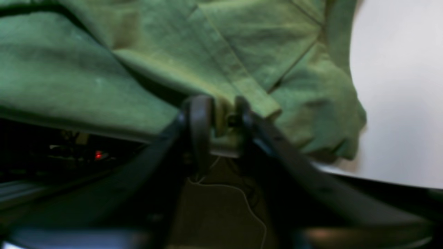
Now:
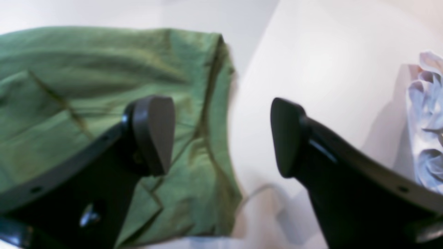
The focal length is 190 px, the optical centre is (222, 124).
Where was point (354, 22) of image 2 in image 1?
out of view
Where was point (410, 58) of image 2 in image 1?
out of view
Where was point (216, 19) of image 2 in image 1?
out of view
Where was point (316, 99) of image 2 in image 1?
out of view
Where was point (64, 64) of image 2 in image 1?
out of view
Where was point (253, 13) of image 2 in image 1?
out of view
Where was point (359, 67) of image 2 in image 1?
out of view
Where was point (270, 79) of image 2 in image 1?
out of view
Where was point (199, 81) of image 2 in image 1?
out of view
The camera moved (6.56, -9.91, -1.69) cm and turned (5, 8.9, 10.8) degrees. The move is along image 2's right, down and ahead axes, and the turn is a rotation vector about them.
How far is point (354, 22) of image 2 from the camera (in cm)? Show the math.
In image 1: out of view, so can't triangulate
Estimated depth ≈ 27.7 cm
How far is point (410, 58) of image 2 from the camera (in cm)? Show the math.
In image 1: out of view, so can't triangulate
Estimated depth ≈ 28.6 cm
